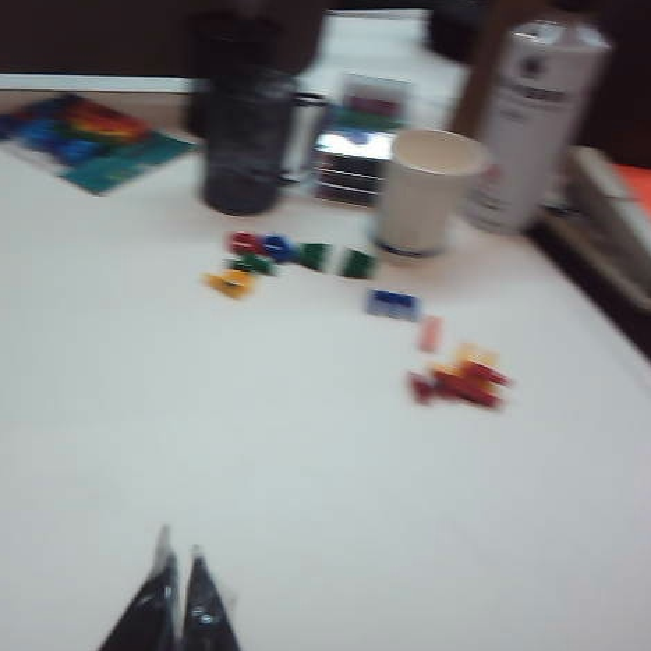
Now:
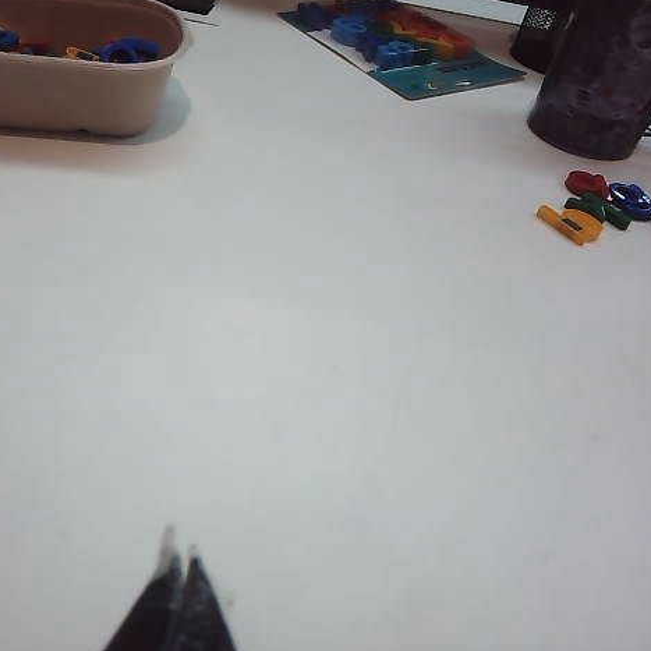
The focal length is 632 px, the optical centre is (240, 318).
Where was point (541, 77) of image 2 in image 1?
[206, 148]
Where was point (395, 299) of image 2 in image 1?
[97, 396]
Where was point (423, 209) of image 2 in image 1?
[116, 303]
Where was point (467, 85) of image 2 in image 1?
[148, 168]
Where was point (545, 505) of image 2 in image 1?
[221, 536]
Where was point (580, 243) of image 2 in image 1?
[238, 297]
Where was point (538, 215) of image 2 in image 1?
[204, 282]
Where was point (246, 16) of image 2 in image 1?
out of view
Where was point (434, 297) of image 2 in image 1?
[129, 385]
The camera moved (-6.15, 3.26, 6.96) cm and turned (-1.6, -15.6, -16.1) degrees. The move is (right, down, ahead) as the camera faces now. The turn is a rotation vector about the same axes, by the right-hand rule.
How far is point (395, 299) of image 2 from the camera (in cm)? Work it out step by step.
In image 1: (97, 396)
Lens distortion: small
With the camera's turn undone = (97, 396) rotated by (1.6, 15.6, 16.1) degrees = (256, 359)
Parallax in x = 256 - 395 = -139 px
Pixels from centre = 256 - 240 = 16 px
Depth = (focal length * move right - pixels from centre * move ahead) / parallax = (632 * (-6.15) - 16 * 6.96) / (-139) = (-3886.8 - 111.36) / (-139) = -3998.16 / (-139) = 28.8 cm
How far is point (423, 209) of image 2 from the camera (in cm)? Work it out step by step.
In image 1: (116, 303)
Lens distortion: small
With the camera's turn undone = (116, 303) rotated by (1.6, 15.6, 16.1) degrees = (299, 276)
Parallax in x = 299 - 423 = -124 px
Pixels from centre = 299 - 240 = 59 px
Depth = (focal length * move right - pixels from centre * move ahead) / parallax = (632 * (-6.15) - 59 * 6.96) / (-124) = (-3886.8 - 410.64) / (-124) = -4297.44 / (-124) = 34.7 cm
